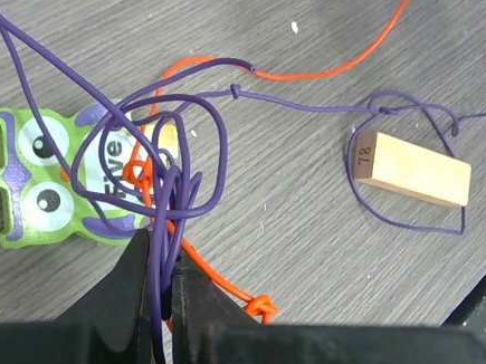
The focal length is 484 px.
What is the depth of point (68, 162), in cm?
17.2
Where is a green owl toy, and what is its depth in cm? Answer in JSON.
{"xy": [49, 187], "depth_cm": 16.9}
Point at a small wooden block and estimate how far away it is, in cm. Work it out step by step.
Position in the image: (412, 170)
Opposite edges: (405, 194), (418, 145)
Apparent size = √((418 − 405)² + (194 − 145)²) = 51 px
Actual size ≈ 2.8 cm
Depth = focal length × actual size ÷ apparent size = 484 × 2.8 ÷ 51 = 26.6 cm
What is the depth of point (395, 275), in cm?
26.4
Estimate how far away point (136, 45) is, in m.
0.204
